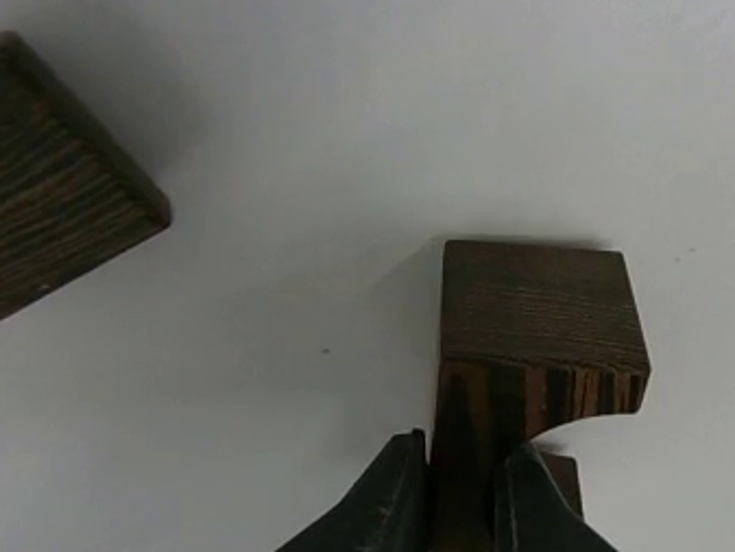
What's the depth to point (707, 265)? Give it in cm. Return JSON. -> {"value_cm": 14.3}
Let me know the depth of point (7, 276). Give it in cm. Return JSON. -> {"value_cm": 12.9}
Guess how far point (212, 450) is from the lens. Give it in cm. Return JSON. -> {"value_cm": 17.3}
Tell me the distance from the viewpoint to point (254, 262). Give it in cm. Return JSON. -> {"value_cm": 14.7}
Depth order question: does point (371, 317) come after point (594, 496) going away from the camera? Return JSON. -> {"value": false}
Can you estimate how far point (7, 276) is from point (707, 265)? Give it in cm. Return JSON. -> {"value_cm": 11.0}
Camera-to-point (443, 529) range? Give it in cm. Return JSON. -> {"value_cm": 13.5}
